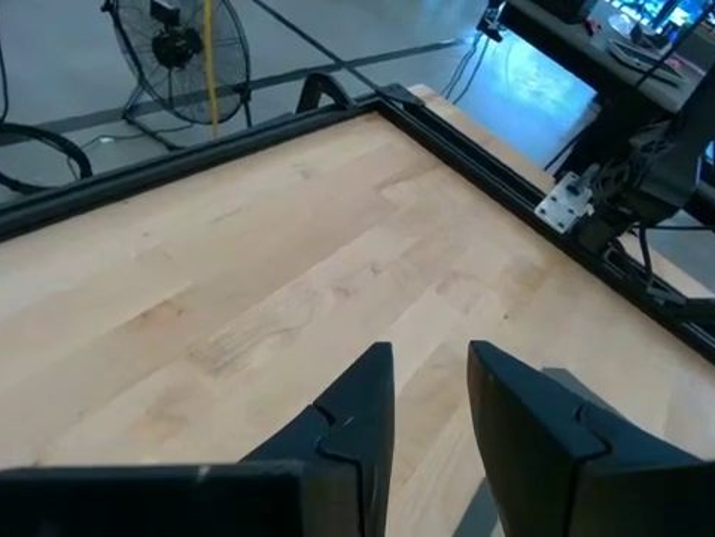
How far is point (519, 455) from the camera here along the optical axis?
0.246 feet

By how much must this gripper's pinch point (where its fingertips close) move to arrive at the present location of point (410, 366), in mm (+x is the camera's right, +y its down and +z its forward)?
(32, 68, 323)

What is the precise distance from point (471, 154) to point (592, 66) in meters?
0.408

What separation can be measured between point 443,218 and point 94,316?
39.7cm

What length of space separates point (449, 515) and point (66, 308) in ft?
1.052

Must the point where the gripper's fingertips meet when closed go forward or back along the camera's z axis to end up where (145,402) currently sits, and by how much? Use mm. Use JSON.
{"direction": "forward", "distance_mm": 228}

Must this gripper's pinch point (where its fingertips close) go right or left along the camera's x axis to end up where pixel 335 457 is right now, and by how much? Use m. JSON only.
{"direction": "left", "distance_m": 0.018}

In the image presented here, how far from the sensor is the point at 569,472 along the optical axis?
0.193ft

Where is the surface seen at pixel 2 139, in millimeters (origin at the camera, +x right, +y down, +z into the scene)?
(-977, -355, 1372)

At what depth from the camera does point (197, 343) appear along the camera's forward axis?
0.379m

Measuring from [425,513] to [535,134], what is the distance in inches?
119.29

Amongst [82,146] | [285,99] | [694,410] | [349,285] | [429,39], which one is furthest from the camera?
[429,39]

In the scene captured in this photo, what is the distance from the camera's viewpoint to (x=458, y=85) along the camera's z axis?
3.139 m

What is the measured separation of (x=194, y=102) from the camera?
6.143 ft

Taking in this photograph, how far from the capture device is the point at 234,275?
43.4cm

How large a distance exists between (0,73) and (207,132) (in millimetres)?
747

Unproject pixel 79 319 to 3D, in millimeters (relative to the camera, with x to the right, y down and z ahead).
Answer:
(-202, 38, 360)

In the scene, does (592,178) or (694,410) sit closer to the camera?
(694,410)

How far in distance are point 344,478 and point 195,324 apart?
36.2 cm

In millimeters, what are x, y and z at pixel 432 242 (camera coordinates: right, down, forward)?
(89, -31, 563)

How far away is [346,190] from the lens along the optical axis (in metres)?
0.573

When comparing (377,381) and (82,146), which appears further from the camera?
(82,146)

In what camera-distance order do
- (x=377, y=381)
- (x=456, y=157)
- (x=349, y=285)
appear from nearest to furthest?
(x=377, y=381) < (x=349, y=285) < (x=456, y=157)

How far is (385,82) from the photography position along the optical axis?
294.0 cm

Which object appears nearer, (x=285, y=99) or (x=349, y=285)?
(x=349, y=285)

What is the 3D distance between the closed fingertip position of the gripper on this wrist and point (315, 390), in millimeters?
291

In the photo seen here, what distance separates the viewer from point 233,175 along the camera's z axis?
1.715ft
